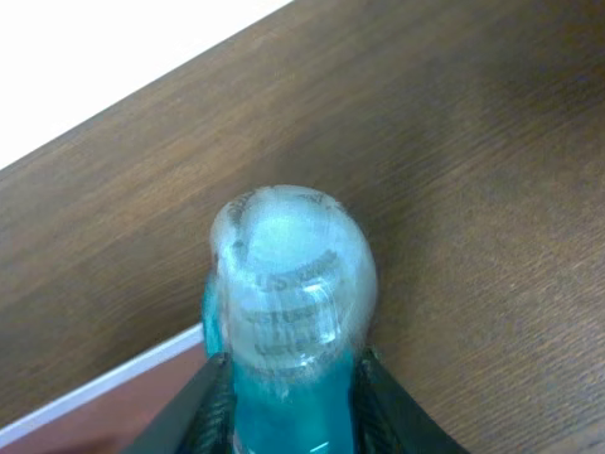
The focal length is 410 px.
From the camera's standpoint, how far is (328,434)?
3.59 inches

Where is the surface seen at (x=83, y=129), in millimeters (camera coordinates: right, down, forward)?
(-204, -91, 375)

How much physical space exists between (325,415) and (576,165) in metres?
0.243

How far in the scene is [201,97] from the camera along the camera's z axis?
0.358 meters

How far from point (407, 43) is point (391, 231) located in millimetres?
169

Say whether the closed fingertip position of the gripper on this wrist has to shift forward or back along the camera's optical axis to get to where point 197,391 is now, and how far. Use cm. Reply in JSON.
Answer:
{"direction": "back", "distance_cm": 2.2}

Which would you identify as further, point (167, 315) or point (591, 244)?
point (167, 315)

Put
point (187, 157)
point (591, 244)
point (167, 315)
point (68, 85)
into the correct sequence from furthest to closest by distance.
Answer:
point (68, 85) → point (187, 157) → point (167, 315) → point (591, 244)

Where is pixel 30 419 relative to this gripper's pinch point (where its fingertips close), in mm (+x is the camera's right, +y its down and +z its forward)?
(-109, 45, 69)

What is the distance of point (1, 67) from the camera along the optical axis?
319mm

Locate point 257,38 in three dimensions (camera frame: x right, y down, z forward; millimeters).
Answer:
(-42, -174, 376)

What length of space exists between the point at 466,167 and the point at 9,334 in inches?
13.46

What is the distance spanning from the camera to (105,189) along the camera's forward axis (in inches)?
13.16

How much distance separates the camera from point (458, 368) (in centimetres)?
21.6

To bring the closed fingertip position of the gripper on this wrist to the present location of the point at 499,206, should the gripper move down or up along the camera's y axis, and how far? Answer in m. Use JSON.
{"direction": "up", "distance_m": 0.047}

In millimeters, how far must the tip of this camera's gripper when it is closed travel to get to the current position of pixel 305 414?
10

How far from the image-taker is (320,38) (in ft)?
1.171

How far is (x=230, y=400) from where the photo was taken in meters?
0.085

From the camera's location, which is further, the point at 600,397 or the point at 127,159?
the point at 127,159

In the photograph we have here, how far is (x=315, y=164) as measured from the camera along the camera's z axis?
297 millimetres

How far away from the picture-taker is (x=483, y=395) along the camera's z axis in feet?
0.682

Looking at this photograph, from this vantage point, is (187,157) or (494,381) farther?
(187,157)

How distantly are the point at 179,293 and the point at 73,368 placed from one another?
0.085 m

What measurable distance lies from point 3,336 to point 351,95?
31.6 cm

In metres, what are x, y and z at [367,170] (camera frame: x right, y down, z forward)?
(0.045, -0.039, 0.284)

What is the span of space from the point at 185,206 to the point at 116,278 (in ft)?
0.234

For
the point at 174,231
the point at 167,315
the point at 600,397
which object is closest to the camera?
the point at 600,397
